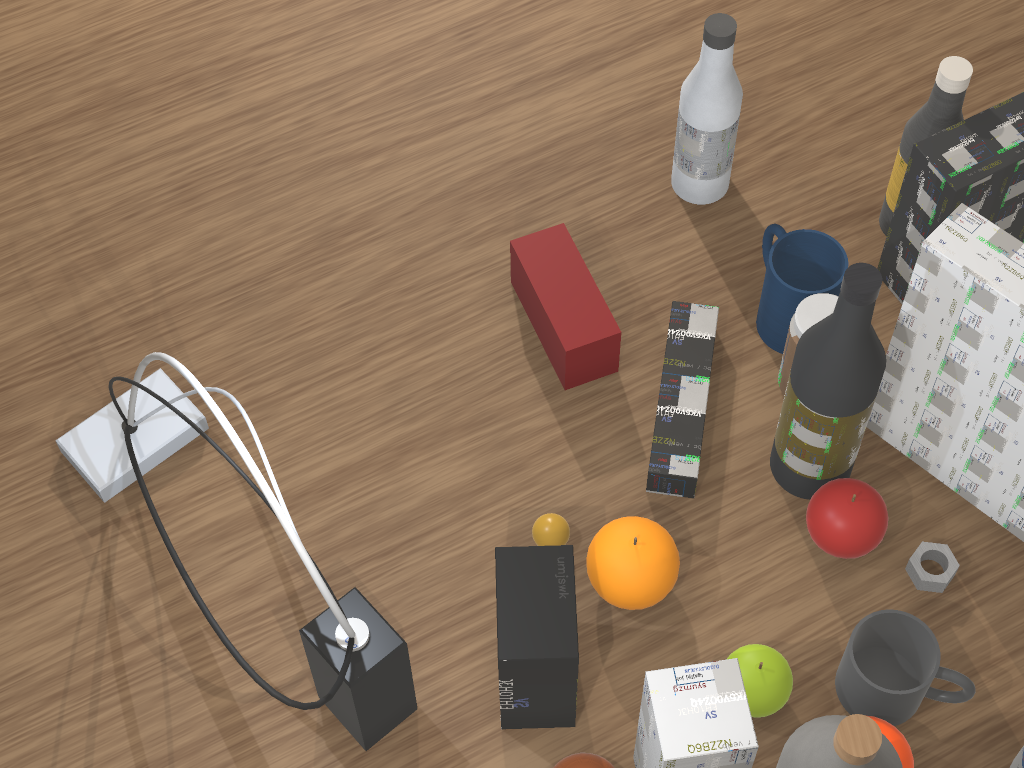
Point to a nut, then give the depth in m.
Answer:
[938, 556], 1.535 m

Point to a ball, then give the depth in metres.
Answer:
[550,530], 1.528 metres

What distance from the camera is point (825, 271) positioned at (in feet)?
5.388

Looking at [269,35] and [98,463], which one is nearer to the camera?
[98,463]

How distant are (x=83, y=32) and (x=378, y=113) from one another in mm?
353

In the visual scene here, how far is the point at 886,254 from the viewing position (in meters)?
1.674

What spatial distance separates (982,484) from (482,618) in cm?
46.5

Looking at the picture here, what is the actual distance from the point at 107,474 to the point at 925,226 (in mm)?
789

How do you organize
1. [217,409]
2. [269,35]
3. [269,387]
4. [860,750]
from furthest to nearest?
[269,35]
[269,387]
[217,409]
[860,750]

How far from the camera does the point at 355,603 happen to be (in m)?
1.368

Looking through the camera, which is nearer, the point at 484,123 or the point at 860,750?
the point at 860,750

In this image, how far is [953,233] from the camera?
4.508 ft

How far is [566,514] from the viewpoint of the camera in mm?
1574

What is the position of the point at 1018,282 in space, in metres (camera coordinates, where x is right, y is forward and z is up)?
(0.399, 1.348, 0.080)

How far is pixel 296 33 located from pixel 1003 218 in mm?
790

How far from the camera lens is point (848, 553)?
1.510 m

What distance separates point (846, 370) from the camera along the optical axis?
1405 millimetres

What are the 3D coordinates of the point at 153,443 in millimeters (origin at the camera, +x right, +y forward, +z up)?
(-333, 1589, -55)

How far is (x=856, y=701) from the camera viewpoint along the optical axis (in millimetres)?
1442
